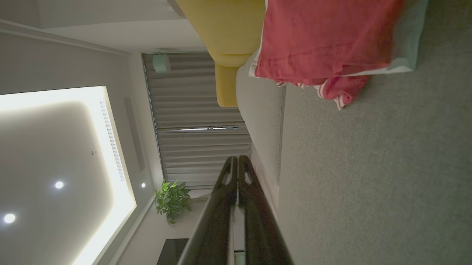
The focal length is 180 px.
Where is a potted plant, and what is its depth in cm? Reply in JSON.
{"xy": [171, 200], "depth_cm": 333.5}
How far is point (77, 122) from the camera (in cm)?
237.4
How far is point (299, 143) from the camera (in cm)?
28.4
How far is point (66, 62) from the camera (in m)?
2.034
